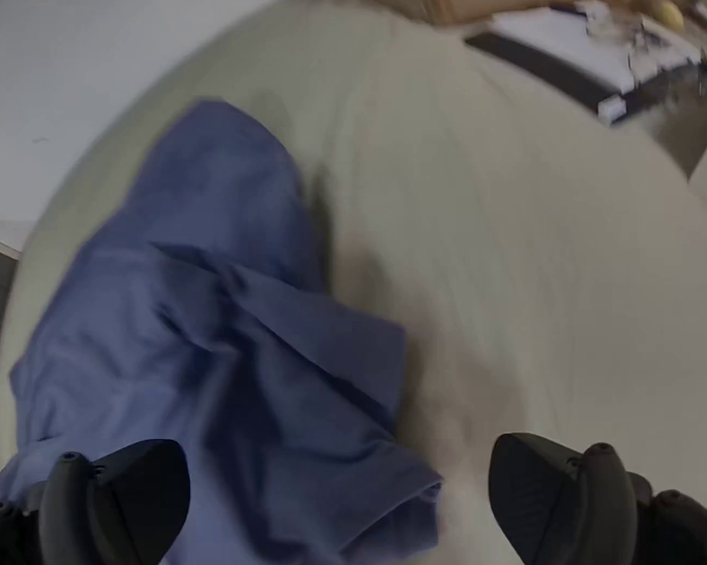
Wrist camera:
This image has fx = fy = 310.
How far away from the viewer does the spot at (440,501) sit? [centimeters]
Roughly 9.8 centimeters from the viewpoint.
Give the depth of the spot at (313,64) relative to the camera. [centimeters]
Estimated at 26.2 centimeters.
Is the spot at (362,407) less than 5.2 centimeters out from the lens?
no
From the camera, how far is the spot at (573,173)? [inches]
Somewhere near 5.3 inches.
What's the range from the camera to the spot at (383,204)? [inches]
Somewhere near 6.4 inches.
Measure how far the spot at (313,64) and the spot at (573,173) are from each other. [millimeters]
Roughly 259 millimeters.
